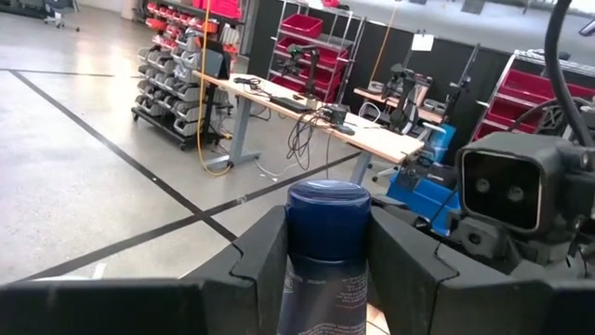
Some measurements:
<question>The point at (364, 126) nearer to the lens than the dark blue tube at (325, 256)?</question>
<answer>nope</answer>
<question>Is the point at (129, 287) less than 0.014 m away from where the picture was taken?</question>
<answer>nope</answer>
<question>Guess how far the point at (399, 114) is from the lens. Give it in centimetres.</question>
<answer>around 244.4 cm</answer>
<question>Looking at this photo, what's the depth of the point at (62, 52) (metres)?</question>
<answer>around 4.588 m</answer>
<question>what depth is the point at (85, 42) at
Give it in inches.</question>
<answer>around 207.9 in</answer>
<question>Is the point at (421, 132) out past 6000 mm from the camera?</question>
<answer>nope</answer>
